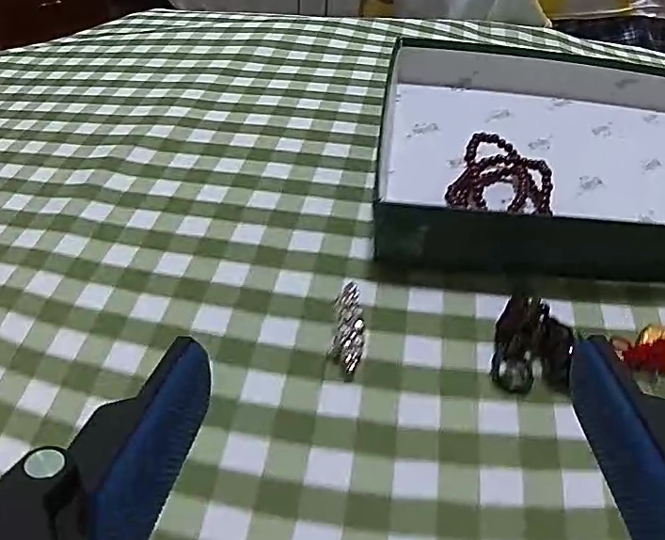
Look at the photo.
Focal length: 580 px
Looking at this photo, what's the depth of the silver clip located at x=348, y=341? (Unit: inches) ~8.9 in
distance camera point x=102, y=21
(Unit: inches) ~75.4 in
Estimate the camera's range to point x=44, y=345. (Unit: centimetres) ~22.2 cm
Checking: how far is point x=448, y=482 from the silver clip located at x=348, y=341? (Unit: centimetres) ~7.0 cm
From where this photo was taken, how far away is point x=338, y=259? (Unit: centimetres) ~26.6 cm
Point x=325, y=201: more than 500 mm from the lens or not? no
